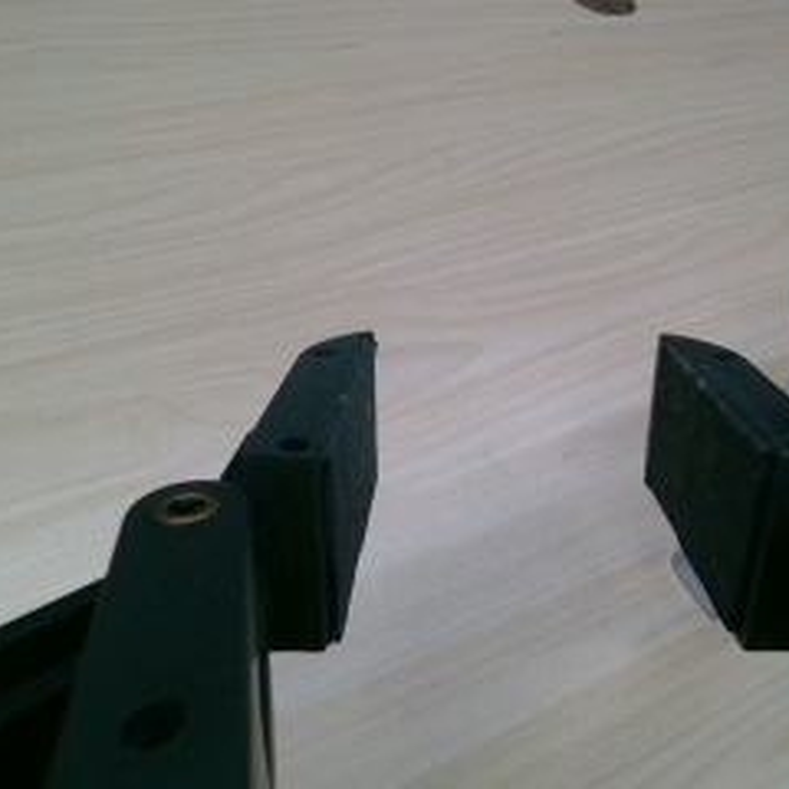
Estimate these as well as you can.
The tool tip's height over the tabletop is 12.5 centimeters.
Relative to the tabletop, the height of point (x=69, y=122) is 0.0 centimeters.
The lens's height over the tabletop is 21.2 centimeters.
